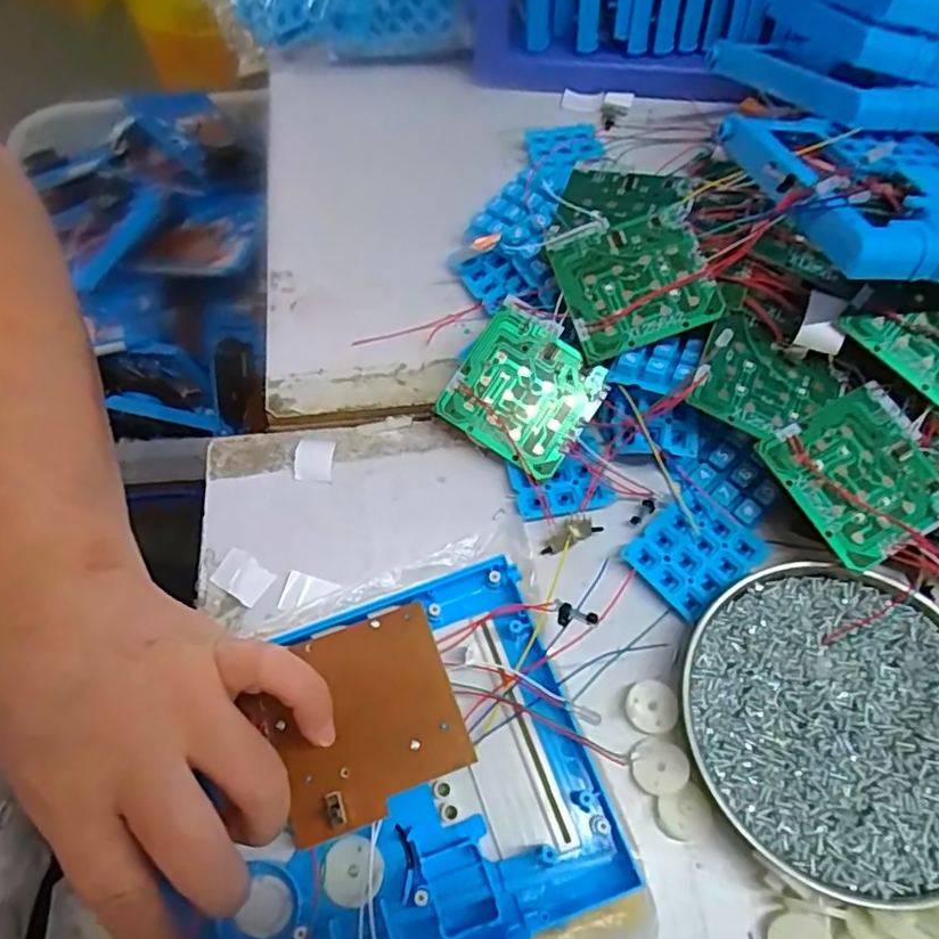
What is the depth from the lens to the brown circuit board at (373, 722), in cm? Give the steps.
Opposite edges: (241, 709), (433, 634)
True size parallel to the image plane ≈ 8.2 cm
Apparent size = √((433 − 241)² + (709 − 634)²) = 206 px
Focal length ≈ 670 px
Distance from the camera = focal length × true size ÷ apparent size = 670 × 8.2 ÷ 206 = 26.7 cm
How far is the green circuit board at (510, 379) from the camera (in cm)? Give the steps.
Opposite edges: (558, 323), (475, 443)
True size parallel to the image plane ≈ 7.7 cm
Apparent size = √((558 − 475)² + (443 − 323)²) = 146 px
Distance from the camera = focal length × true size ÷ apparent size = 670 × 7.7 ÷ 146 = 35.3 cm
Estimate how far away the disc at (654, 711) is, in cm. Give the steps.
Opposite edges: (652, 679), (652, 735)
True size parallel to the image plane ≈ 2.6 cm
Apparent size = 735 − 679 = 56 px
Distance from the camera = focal length × true size ÷ apparent size = 670 × 2.6 ÷ 56 = 31.1 cm
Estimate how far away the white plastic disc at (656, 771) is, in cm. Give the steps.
Opposite edges: (629, 767), (690, 767)
True size parallel to the image plane ≈ 2.7 cm
Apparent size = 690 − 629 = 61 px
Distance from the camera = focal length × true size ÷ apparent size = 670 × 2.7 ÷ 61 = 29.7 cm
